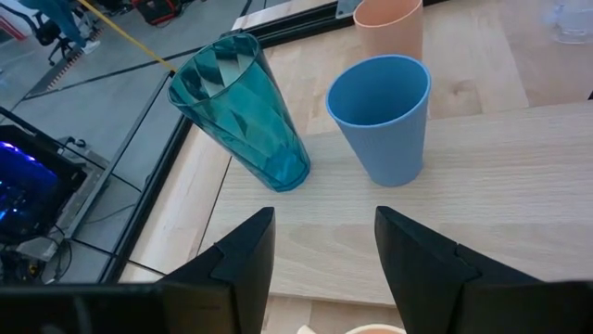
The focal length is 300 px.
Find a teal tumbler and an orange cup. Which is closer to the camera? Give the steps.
Teal tumbler: at (225, 94), depth: about 22.6 cm
Orange cup: at (384, 27), depth: about 32.3 cm
Depths: 22.6 < 32.3
Closer: teal tumbler
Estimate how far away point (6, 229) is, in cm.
164.9
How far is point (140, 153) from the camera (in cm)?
219.7
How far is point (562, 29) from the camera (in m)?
0.387
